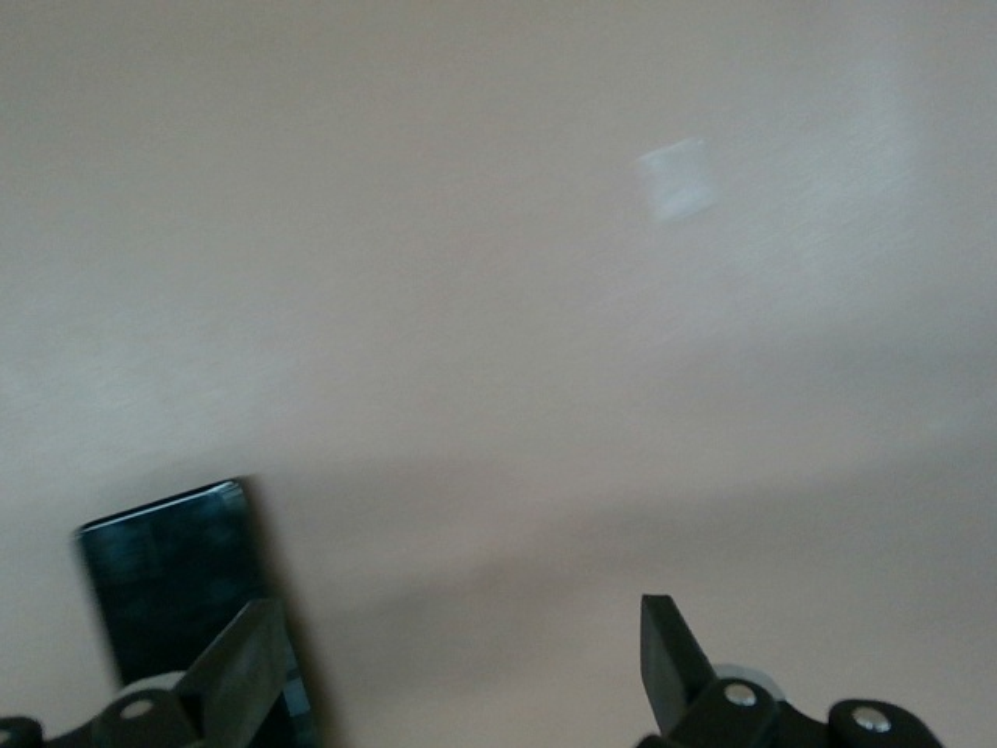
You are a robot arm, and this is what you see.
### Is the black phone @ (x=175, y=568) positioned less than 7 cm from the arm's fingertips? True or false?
False.

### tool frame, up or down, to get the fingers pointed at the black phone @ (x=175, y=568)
Down.

